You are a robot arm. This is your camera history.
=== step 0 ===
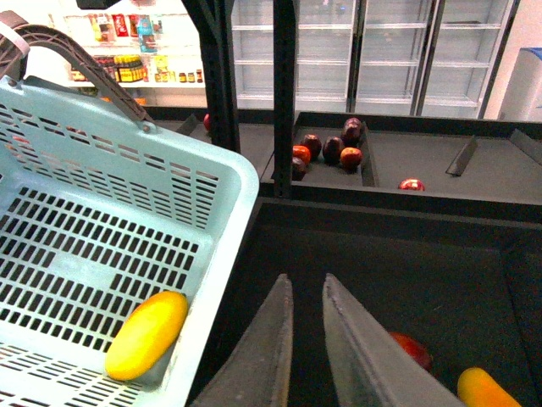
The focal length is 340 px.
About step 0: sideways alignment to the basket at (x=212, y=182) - 74 millimeters left
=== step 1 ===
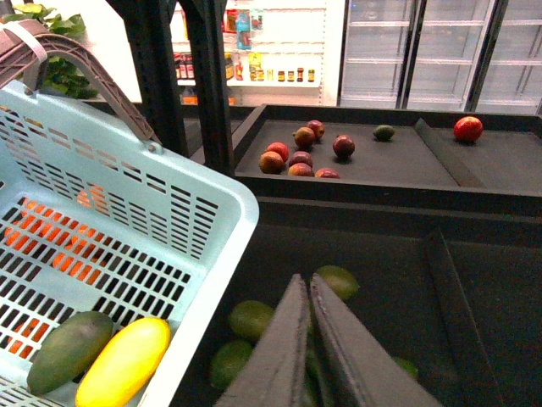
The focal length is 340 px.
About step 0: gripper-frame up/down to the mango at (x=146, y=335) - 244 millimeters down
